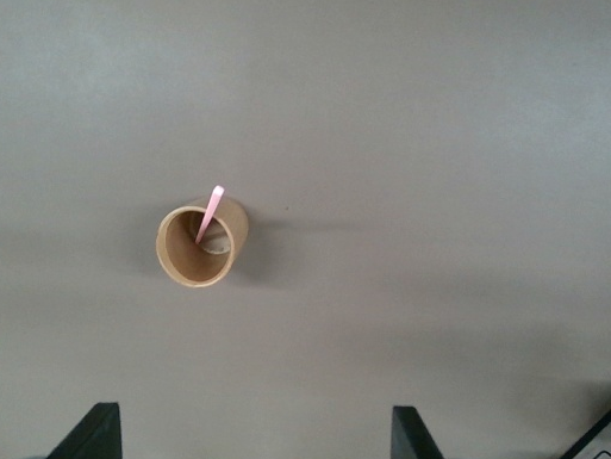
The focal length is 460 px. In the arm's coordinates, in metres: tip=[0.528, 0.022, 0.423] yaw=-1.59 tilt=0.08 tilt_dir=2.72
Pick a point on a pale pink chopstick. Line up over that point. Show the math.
Pale pink chopstick: pixel (218, 192)
Where the gripper would land: (289, 233)
Gap right in the picture ≈ -0.050 m
Gap up in the picture ≈ 0.066 m
Picture right, in the arm's axes = (cos(yaw), sin(yaw)) = (cos(-1.59), sin(-1.59)) = (-0.019, -1.000)
Picture up, in the arm's axes = (-sin(yaw), cos(yaw)) = (1.000, -0.019)
Move = gap right · picture right + gap up · picture up = -0.050 · (-0.019, -1.000) + 0.066 · (1.000, -0.019) = (0.067, 0.049) m
New position = tip + move = (0.528, 0.022) + (0.067, 0.049) = (0.595, 0.071) m
Length of the move = √(0.067² + 0.049²) = 0.083 m
Lined up before the move (within 0.02 m)? 0.083 ≥ 0.02, so no
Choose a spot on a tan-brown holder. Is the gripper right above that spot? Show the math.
Tan-brown holder: pixel (194, 265)
Where the gripper would land: (289, 233)
Gap right in the picture ≈ -0.104 m
Gap up in the picture ≈ -0.023 m
Picture right, in the arm's axes = (cos(yaw), sin(yaw)) = (cos(-1.59), sin(-1.59)) = (-0.019, -1.000)
Picture up, in the arm's axes = (-sin(yaw), cos(yaw)) = (1.000, -0.019)
Move = gap right · picture right + gap up · picture up = -0.104 · (-0.019, -1.000) + (-0.023) · (1.000, -0.019) = (-0.021, 0.104) m
New position = tip + move = (0.528, 0.022) + (-0.021, 0.104) = (0.507, 0.126) m
Length of the move = √((-0.021)² + 0.104²) = 0.106 m
Lined up (within 0.02 m)? 0.106 ≥ 0.02, so no
